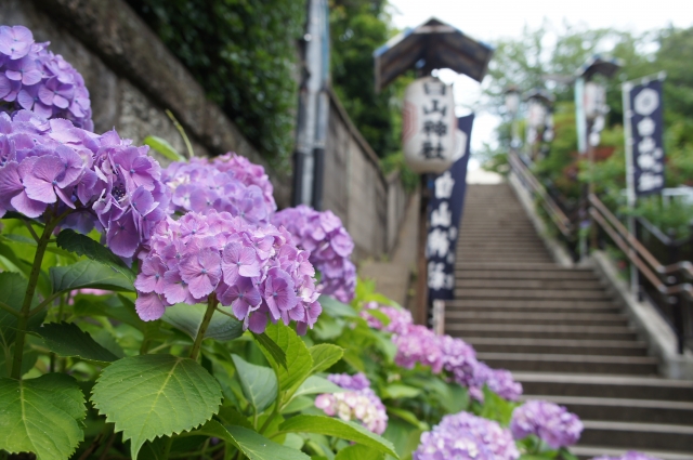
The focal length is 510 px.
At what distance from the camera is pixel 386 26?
9977mm

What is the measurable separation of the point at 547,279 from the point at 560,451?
20.5 ft

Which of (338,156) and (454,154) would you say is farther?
(338,156)

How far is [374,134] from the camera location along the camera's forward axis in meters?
10.8

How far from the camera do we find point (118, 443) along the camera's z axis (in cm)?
94

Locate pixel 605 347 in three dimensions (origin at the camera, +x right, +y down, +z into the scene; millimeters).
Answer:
(3122, 1421, 6156)

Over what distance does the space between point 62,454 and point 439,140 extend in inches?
161

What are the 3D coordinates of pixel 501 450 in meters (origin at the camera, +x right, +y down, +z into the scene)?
(0.38, 0.54, 1.24)

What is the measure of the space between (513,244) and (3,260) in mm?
10264

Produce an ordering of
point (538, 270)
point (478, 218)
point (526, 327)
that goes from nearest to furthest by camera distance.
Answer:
point (526, 327)
point (538, 270)
point (478, 218)

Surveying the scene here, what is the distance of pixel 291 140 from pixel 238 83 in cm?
125

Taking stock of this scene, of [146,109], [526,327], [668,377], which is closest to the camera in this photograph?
[146,109]

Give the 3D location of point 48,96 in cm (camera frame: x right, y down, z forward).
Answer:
(-48, -21, 82)

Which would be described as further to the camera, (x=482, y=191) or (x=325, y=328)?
(x=482, y=191)

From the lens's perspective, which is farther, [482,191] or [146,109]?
[482,191]

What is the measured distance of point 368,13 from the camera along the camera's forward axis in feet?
33.9

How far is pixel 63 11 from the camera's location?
1766 mm

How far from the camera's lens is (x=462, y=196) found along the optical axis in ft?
16.8

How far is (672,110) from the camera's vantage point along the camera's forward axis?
1906cm

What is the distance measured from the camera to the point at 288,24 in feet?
13.8

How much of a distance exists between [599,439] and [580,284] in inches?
148

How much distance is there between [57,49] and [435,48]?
3368 millimetres

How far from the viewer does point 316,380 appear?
1023 mm
